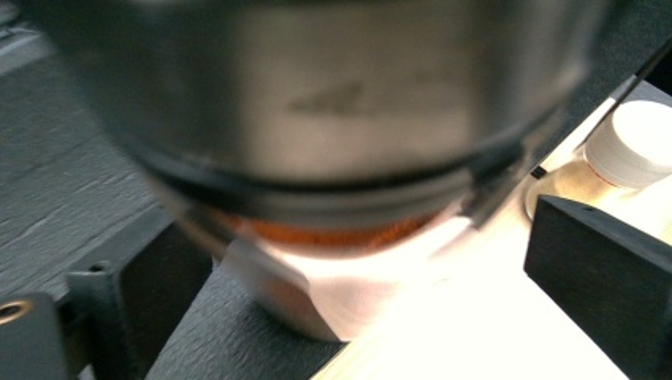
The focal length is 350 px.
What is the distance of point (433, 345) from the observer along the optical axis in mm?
350

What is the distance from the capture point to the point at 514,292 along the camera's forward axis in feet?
1.225

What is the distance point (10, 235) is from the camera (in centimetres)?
27.4

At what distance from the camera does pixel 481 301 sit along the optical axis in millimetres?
370

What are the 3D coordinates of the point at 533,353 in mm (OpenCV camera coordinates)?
(197, 164, 342)

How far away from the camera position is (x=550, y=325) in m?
0.353

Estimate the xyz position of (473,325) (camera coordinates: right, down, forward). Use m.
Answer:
(0.143, 0.141, 0.358)

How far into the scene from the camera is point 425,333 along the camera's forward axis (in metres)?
0.355

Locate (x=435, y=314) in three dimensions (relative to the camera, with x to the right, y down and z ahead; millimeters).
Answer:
(104, 131, 363)

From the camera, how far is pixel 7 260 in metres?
0.263

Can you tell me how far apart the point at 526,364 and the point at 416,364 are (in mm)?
110

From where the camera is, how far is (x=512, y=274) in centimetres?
38.1

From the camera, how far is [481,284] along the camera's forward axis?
0.377m
